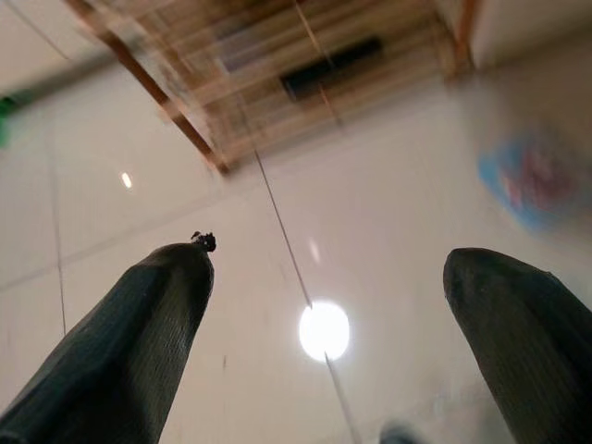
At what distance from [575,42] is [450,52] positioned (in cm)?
29.4

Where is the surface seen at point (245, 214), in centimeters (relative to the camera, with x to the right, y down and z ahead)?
(-12.7, -2.1, 88.0)

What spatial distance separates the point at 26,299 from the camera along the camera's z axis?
0.993 metres

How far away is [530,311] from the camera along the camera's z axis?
6.7 cm

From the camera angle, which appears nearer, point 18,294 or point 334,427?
point 334,427

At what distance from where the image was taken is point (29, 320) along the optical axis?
968mm

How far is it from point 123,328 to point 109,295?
1.1 centimetres

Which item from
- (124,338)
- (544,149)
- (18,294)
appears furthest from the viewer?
(18,294)

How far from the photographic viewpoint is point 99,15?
19.15 inches

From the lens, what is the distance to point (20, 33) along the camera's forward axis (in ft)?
3.122

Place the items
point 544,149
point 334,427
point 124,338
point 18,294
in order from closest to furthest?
point 124,338 → point 334,427 → point 544,149 → point 18,294

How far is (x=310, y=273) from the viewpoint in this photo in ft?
2.615

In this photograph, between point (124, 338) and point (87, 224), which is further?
point (87, 224)

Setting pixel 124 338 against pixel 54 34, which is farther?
pixel 54 34

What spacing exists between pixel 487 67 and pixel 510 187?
292 millimetres

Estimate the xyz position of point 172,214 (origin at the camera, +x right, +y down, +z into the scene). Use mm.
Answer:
(-318, -23, 935)

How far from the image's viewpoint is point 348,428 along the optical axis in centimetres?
68.3

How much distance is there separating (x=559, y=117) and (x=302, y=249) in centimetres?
64.9

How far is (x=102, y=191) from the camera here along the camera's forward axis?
1.025 metres

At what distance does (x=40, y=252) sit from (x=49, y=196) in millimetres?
168

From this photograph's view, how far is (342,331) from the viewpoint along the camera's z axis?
73.7 centimetres

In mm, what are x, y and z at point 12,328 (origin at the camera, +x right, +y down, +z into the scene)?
(-752, 276, 976)

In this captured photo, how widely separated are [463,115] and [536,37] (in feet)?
0.847
